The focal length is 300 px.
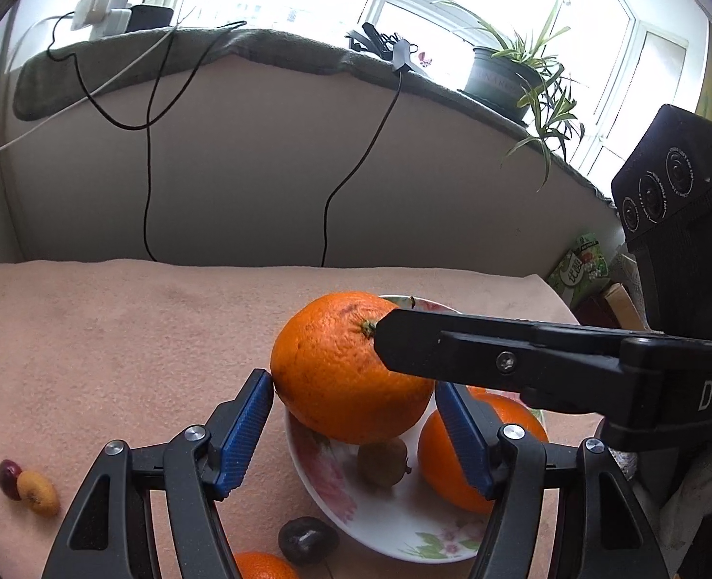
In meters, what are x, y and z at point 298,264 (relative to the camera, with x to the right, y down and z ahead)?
(-0.081, -0.036, 0.417)

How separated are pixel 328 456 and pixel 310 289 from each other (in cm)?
14.3

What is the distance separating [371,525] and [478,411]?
0.254ft

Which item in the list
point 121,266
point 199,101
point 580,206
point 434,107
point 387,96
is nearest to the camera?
point 121,266

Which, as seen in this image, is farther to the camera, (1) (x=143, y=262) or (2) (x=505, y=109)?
(2) (x=505, y=109)

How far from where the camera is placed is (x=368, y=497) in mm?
123

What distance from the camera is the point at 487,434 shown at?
0.07m

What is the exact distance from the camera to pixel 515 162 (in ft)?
1.37

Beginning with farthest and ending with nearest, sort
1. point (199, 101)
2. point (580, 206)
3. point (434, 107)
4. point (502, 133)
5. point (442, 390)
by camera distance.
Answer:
point (580, 206) → point (502, 133) → point (434, 107) → point (199, 101) → point (442, 390)

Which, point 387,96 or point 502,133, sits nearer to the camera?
point 387,96

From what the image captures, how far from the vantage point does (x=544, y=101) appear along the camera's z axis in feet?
0.95

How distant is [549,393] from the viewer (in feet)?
0.17

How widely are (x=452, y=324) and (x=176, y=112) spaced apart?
325 millimetres

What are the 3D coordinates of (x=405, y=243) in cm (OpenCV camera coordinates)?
(7.8, -7.3, 46.1)

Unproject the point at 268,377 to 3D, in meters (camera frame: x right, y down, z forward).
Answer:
(-0.034, 0.035, 0.110)

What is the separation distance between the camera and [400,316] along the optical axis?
0.09 metres

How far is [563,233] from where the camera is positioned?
0.61 meters

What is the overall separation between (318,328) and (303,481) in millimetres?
69

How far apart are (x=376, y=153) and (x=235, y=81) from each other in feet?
0.62

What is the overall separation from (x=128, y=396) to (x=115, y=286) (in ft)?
0.31

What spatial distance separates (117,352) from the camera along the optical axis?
14.2 centimetres

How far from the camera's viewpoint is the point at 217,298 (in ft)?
0.67

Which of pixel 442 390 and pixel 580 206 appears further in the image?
pixel 580 206
